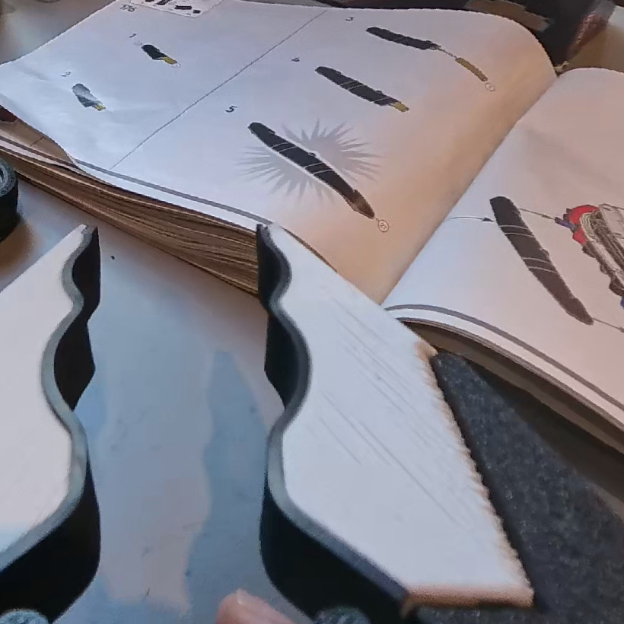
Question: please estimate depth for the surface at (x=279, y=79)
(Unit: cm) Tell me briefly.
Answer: From the lens, the surface at (x=279, y=79) is about 28.9 cm away.

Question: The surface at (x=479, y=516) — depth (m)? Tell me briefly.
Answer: The distance between the lens and the surface at (x=479, y=516) is 0.078 m.

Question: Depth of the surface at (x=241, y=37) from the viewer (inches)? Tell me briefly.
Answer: From where the picture was taken, the surface at (x=241, y=37) is about 13.1 in away.

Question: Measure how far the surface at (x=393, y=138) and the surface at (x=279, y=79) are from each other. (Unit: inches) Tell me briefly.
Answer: Straight-line distance, the surface at (x=393, y=138) to the surface at (x=279, y=79): 2.8 in.

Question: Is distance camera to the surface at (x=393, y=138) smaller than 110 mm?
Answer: no

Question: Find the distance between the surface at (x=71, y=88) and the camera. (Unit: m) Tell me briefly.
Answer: From where the picture was taken, the surface at (x=71, y=88) is about 0.296 m away.

